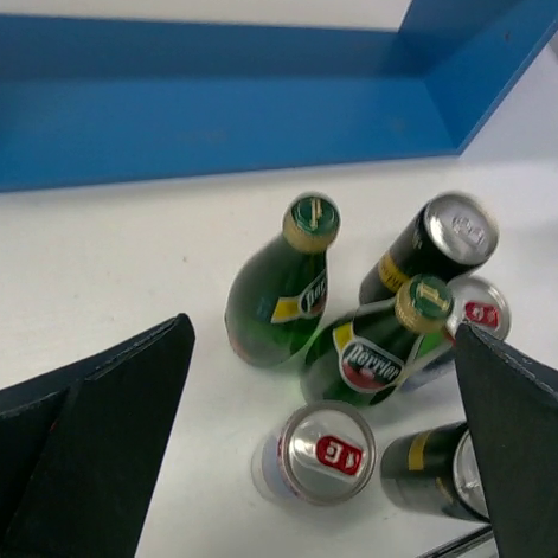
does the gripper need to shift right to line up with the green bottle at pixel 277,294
no

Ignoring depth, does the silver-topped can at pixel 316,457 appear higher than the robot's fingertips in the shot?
No.

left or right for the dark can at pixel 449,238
right

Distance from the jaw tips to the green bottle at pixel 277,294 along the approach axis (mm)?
84 millimetres along the approach axis.

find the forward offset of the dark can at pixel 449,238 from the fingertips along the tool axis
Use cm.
13.1 centimetres.

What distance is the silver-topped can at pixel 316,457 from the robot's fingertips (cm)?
I estimate 11.2 centimetres.

